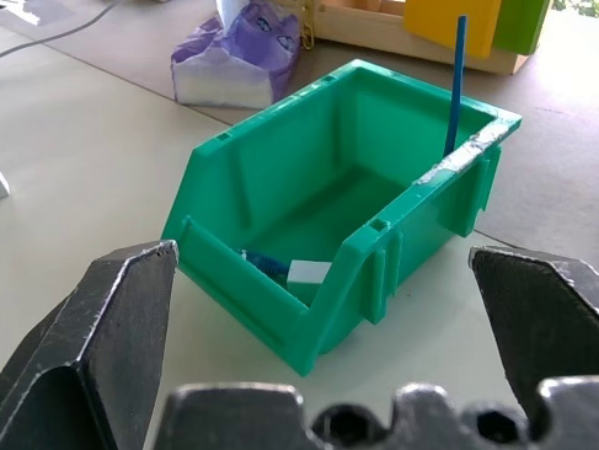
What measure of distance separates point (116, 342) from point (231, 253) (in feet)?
0.568

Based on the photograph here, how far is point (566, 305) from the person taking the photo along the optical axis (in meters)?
0.070

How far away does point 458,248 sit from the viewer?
0.301 meters

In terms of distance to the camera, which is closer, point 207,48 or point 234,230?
point 234,230

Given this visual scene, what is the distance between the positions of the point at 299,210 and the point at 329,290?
0.429 ft

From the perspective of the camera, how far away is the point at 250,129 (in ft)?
0.905

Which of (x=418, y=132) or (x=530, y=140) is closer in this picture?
(x=418, y=132)

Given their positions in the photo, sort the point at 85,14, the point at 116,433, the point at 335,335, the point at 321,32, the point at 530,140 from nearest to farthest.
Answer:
1. the point at 116,433
2. the point at 335,335
3. the point at 530,140
4. the point at 321,32
5. the point at 85,14

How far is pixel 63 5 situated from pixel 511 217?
0.695 m

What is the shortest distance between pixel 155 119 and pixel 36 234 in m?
0.160

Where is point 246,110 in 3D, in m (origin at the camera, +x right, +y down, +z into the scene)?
(-0.048, -0.105, 0.450)

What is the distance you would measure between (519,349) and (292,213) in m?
0.252

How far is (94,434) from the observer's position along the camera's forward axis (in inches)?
2.42

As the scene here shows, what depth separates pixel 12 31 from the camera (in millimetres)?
647

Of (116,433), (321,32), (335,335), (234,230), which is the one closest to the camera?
(116,433)

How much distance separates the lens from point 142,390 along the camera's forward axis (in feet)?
0.247

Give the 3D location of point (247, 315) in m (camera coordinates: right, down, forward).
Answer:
(-0.025, 0.044, 0.237)

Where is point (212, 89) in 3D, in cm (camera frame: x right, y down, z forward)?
(-7.9, -12.2, 44.3)

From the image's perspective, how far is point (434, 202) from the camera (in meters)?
0.249

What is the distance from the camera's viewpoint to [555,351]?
0.238 ft

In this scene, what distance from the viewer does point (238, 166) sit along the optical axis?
0.918 ft

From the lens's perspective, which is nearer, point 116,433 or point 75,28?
point 116,433

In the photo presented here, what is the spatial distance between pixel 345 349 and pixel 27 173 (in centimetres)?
30.3
